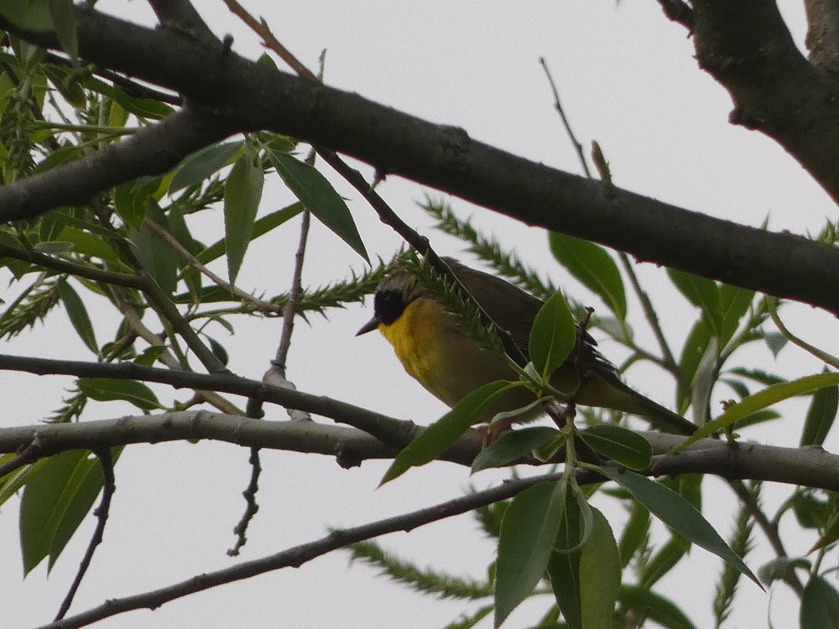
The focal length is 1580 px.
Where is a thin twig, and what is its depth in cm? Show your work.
Position in the image: (99, 528)
Edge pixels: (60, 619), (109, 449)
Apparent span = √((109 − 60)² + (619 − 449)²) = 177 px
True span ≈ 6.2 cm
Distance from the camera = focal length × true span / apparent span = 1580 × 6.2 / 177 = 55.3 cm
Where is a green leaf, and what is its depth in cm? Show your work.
Position in the image: (678, 515)
Edge pixels: (604, 466), (762, 587)
Apparent span = √((762 − 604)² + (587 − 466)²) = 199 px
True span ≈ 6.1 cm
Distance from the camera = focal length × true span / apparent span = 1580 × 6.1 / 199 = 48.4 cm
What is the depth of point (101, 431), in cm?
55.0
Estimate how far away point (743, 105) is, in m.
0.530
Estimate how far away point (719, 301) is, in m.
0.634
